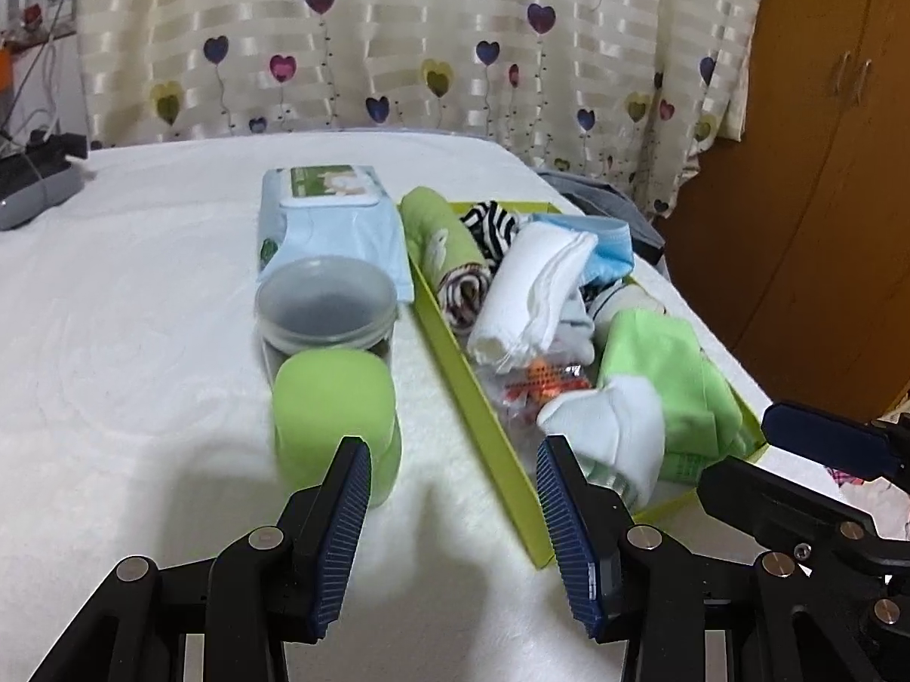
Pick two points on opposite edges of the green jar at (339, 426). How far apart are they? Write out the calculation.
Real size ≈ 4.8 cm
Edges: (273, 426), (400, 426)
Apparent size = 400 − 273 = 127 px
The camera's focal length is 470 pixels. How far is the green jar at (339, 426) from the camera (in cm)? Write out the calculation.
Distance = focal length × real size ÷ apparent size = 470 × 4.8 ÷ 127 = 17.8 cm
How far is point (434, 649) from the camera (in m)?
0.151
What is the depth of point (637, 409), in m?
0.188
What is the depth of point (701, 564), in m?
0.070
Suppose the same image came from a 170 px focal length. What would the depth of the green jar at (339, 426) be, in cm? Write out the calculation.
Distance = focal length × real size ÷ apparent size = 170 × 4.8 ÷ 127 = 6.4 cm
